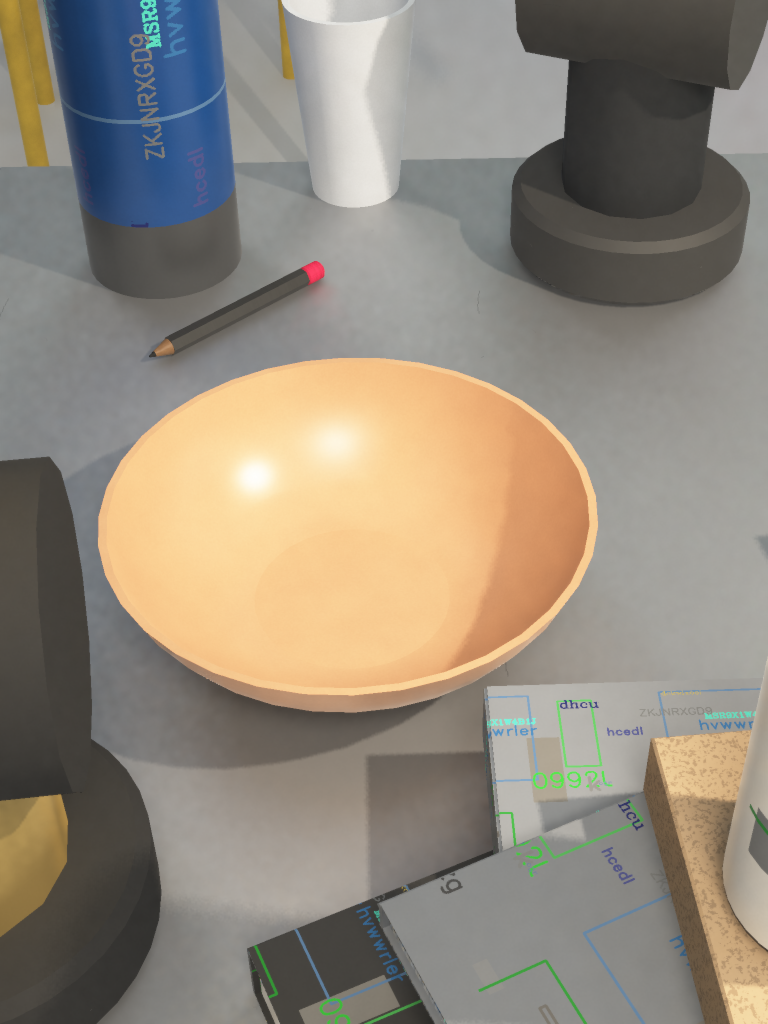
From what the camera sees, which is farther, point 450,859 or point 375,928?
point 450,859

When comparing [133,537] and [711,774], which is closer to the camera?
[711,774]

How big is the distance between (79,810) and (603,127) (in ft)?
1.304

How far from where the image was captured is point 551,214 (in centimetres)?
72.5

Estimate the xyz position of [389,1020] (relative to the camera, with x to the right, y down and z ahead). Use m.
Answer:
(0.002, 0.143, 0.431)

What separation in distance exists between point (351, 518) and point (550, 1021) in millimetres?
262

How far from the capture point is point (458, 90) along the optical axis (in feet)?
7.694

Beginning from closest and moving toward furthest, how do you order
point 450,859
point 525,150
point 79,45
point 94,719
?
1. point 450,859
2. point 94,719
3. point 79,45
4. point 525,150

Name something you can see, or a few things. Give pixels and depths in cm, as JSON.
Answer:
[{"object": "pencil", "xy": [239, 309], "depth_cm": 72.0}]

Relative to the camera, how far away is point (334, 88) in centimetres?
74.9

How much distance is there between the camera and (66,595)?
0.409 meters

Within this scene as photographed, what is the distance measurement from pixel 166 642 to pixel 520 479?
163 mm

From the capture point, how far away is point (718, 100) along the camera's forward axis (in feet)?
7.561

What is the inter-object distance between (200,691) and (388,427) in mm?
138

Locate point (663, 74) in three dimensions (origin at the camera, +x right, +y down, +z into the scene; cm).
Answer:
(12.2, -19.1, 67.1)

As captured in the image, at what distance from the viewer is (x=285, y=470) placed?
61.9cm

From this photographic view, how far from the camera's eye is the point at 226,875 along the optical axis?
49.7cm

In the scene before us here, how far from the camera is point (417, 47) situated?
245.6 cm
